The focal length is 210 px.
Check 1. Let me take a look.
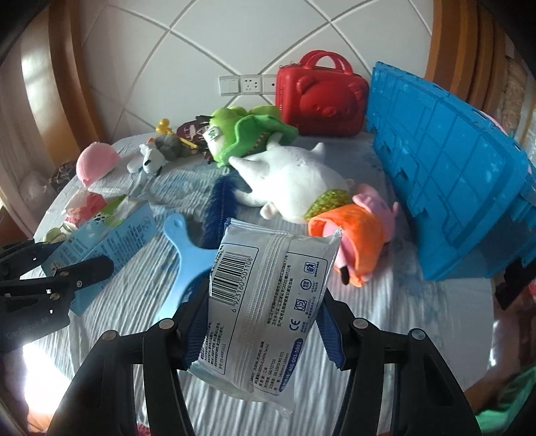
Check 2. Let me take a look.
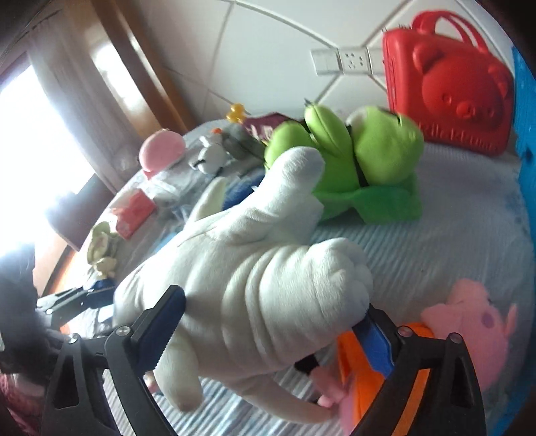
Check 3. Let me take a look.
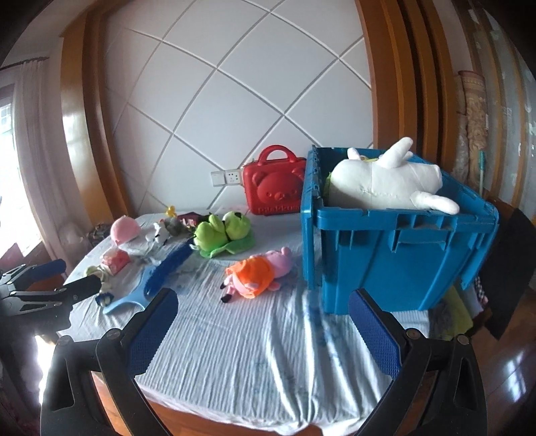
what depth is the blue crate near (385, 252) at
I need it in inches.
12.4 inches.
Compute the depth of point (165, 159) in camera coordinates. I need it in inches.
About 41.3 inches.
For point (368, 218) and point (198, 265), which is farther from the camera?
Point (198, 265) is further.
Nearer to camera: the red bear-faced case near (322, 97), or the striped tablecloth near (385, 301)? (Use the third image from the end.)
That's the striped tablecloth.
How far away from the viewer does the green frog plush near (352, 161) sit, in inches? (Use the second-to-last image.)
Close to 7.8 inches.
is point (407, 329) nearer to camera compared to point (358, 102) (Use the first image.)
Yes.
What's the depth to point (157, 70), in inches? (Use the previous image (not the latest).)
The camera is 23.6 inches from point (157, 70).
